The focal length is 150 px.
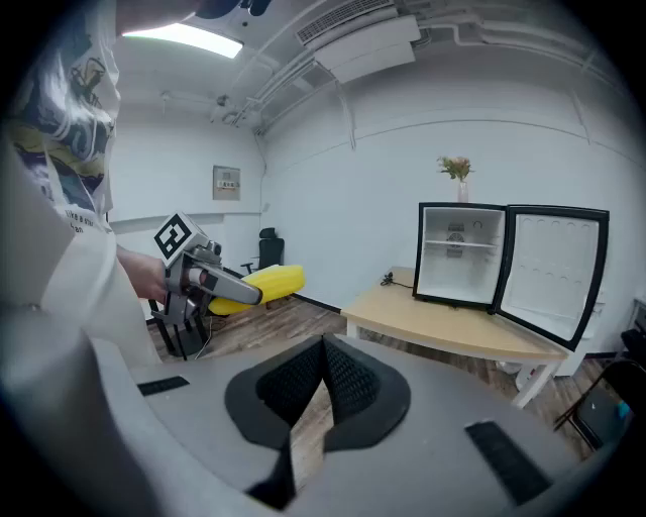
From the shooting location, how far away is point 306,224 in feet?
6.714

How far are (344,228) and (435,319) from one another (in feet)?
4.367

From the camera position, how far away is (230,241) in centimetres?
224.6

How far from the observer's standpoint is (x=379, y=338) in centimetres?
144.9

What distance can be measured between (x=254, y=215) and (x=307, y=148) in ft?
4.685

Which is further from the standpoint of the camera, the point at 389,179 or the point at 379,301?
the point at 389,179

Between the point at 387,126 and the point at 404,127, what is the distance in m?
0.178

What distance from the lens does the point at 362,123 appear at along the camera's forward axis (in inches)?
51.74

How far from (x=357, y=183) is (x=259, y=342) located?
1.969m

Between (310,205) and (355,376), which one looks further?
(310,205)

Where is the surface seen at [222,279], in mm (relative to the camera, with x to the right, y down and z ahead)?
(-132, 26, 175)

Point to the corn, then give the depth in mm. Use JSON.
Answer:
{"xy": [265, 283], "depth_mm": 202}

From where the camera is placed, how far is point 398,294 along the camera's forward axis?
791 mm

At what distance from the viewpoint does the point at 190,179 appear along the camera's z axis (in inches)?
63.20

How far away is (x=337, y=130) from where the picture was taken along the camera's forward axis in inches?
59.30

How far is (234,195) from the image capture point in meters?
2.176

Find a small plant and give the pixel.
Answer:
(456, 171)

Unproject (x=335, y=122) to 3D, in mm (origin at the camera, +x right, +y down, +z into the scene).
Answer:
(140, -1671, 1500)

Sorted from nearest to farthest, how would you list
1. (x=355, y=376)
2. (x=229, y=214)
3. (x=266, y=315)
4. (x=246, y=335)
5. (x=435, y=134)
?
1. (x=355, y=376)
2. (x=435, y=134)
3. (x=246, y=335)
4. (x=266, y=315)
5. (x=229, y=214)
